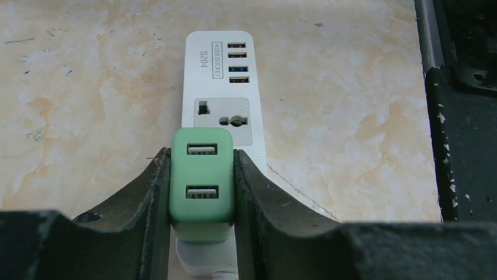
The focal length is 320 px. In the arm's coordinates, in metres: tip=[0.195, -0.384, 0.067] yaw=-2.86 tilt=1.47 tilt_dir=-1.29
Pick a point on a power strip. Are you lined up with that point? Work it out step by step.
Power strip: pixel (220, 80)
Spot straight below the gripper: (203, 157)
Gap right in the image ≈ 0.009 m
Gap up in the image ≈ 0.068 m
Image right, in the arm's axes = (cos(yaw), sin(yaw)) = (cos(-2.86), sin(-2.86)) = (-0.961, -0.278)
Image up, in the arm's axes = (-sin(yaw), cos(yaw)) = (0.278, -0.961)
Move = gap right · image right + gap up · image up = 0.009 · (-0.961, -0.278) + 0.068 · (0.278, -0.961) = (0.010, -0.068) m
Goal = tip + move = (0.195, -0.384) + (0.010, -0.068) = (0.205, -0.452) m
Distance to move = √(0.010² + (-0.068)²) = 0.069 m
Lined up (within 0.02 m)? 0.069 ≥ 0.02, so no
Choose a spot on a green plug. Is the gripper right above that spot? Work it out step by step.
Green plug: pixel (201, 197)
Spot straight below the gripper: (203, 157)
Gap right in the image ≈ -0.001 m
Gap up in the image ≈ -0.027 m
Image right, in the arm's axes = (cos(yaw), sin(yaw)) = (cos(-2.86), sin(-2.86)) = (-0.961, -0.278)
Image up, in the arm's axes = (-sin(yaw), cos(yaw)) = (0.278, -0.961)
Move = gap right · image right + gap up · image up = -0.001 · (-0.961, -0.278) + (-0.027) · (0.278, -0.961) = (-0.007, 0.026) m
Goal = tip + move = (0.195, -0.384) + (-0.007, 0.026) = (0.188, -0.358) m
Distance to move = √((-0.007)² + 0.026²) = 0.027 m
Lined up (within 0.02 m)? 0.027 ≥ 0.02, so no
